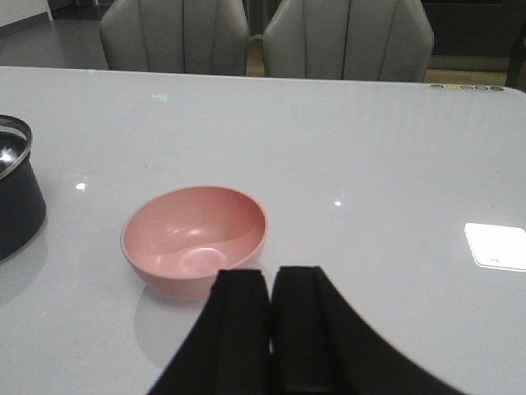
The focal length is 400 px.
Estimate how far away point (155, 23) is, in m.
1.325
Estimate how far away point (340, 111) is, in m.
0.730
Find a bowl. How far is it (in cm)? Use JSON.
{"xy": [192, 232], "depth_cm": 42.4}
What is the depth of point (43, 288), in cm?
39.2
